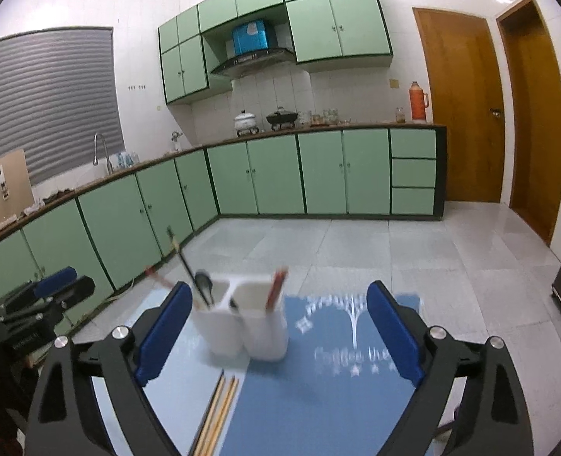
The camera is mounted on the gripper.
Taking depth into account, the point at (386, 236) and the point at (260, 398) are 156 cm apart.
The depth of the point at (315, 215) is 205 cm.
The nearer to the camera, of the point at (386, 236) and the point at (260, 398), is the point at (260, 398).
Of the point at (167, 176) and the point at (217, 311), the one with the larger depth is the point at (167, 176).
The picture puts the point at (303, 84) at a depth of 203 cm.
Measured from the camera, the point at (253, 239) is 189 cm away.
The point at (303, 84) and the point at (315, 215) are 130 cm apart.
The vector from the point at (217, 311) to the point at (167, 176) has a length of 173 cm.
